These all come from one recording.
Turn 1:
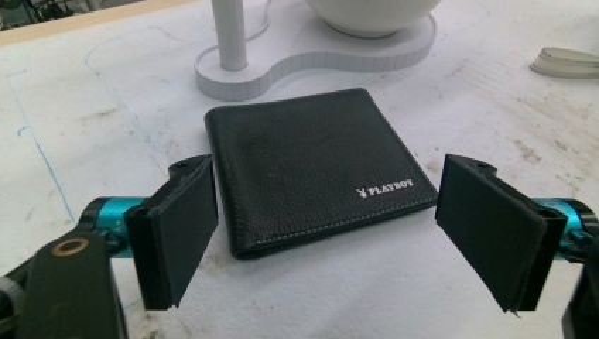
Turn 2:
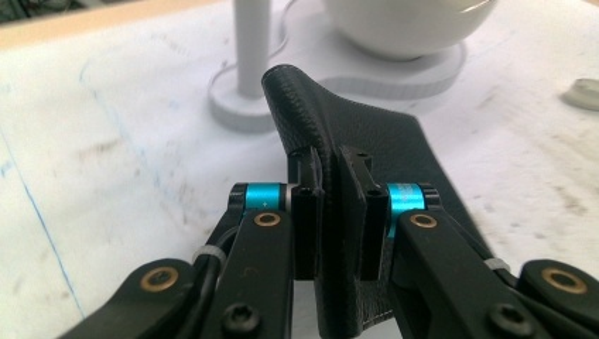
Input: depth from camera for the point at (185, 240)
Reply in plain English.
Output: Its depth is about 149 millimetres.
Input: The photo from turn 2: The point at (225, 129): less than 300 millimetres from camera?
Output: yep
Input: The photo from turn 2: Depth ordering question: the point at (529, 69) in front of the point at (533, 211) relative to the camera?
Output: nope
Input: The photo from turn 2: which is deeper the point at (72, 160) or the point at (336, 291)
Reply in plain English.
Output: I'd go with the point at (72, 160).
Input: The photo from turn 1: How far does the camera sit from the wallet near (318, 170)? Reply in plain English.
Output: Roughly 171 millimetres from the viewpoint.
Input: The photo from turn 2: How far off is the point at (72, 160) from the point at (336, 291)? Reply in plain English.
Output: Just about 162 millimetres.
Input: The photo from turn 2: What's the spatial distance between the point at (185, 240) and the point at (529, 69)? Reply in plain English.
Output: It's about 343 millimetres.
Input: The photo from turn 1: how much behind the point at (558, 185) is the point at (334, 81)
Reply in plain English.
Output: It's 56 millimetres farther away.
